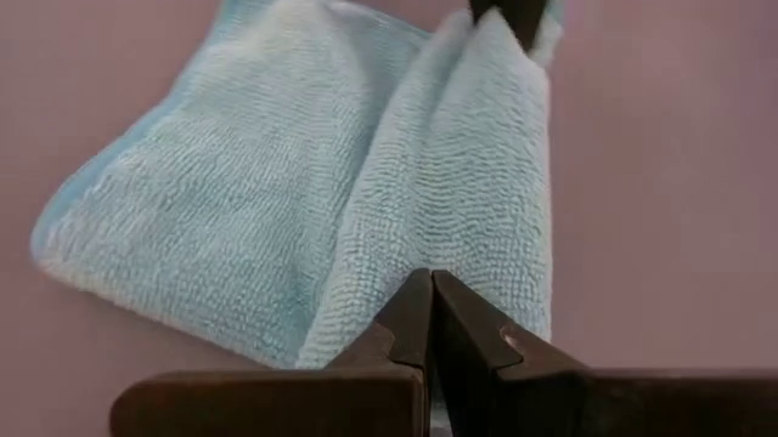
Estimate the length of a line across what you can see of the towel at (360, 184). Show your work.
True span ≈ 14.0 cm
Opposite edges: (68, 179), (547, 188)
Span in the image = √((547 - 68)² + (188 - 179)²) = 479 px
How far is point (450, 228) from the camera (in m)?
0.11
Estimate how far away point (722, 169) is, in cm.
20.9
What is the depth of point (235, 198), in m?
0.13
